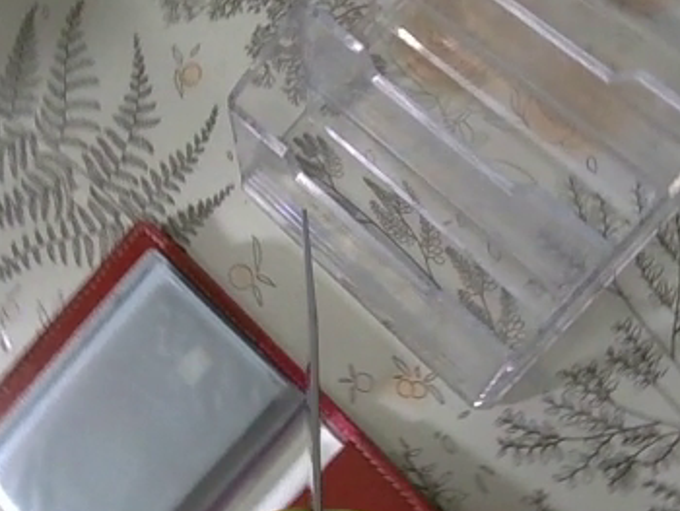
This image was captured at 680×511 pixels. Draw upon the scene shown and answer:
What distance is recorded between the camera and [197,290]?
24.0 cm

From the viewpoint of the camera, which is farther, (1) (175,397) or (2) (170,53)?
(2) (170,53)

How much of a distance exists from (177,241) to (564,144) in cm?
12.7

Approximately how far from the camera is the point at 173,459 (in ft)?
0.75

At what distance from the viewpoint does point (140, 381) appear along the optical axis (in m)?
0.23

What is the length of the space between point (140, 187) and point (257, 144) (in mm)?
44

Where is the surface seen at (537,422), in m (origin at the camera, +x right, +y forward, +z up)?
(0.056, 0.218, -0.048)

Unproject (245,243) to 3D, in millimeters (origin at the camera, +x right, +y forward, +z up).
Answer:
(-31, 247, 4)

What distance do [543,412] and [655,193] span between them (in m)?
0.07

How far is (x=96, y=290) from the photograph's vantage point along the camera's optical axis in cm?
25.0

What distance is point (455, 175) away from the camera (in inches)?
9.18

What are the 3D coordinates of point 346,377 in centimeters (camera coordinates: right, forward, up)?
(0.2, 23.3, -3.7)

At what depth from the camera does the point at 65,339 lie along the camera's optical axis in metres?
0.25

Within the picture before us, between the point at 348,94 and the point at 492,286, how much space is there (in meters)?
0.08

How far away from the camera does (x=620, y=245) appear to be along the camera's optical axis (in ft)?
0.72

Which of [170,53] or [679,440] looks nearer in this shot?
[679,440]

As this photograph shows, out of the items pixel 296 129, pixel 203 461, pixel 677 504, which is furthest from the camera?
pixel 296 129

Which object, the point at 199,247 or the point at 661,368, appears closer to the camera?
the point at 661,368

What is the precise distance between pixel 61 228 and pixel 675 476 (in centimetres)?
21.0

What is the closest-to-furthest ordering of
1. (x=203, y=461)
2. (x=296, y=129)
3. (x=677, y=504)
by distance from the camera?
(x=677, y=504) < (x=203, y=461) < (x=296, y=129)

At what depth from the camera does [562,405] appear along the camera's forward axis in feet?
0.71

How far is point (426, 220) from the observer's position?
233 millimetres

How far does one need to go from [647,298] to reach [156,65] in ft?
0.58
